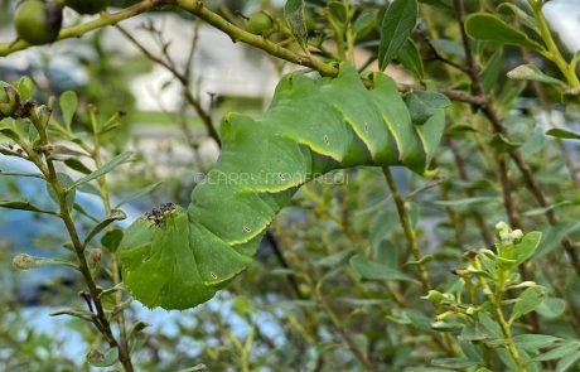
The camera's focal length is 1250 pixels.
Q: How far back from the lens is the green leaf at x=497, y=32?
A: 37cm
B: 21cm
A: A
